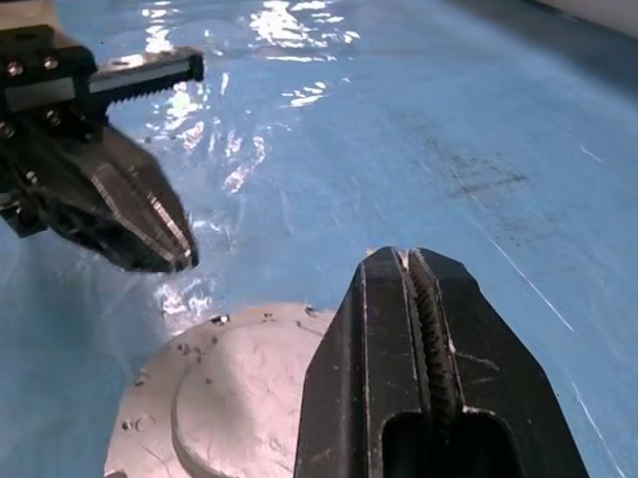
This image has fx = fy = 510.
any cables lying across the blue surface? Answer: No, I don't see any cables on the blue surface.
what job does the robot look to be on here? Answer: It looks like the grippers are working around a round metal disc on a blue surface.
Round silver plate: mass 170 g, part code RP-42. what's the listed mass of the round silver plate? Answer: The listed mass is 170 g.
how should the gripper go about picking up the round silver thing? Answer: Grip by the rim, go slow
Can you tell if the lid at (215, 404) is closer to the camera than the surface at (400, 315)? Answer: No.
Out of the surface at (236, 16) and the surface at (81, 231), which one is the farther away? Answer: The surface at (236, 16).
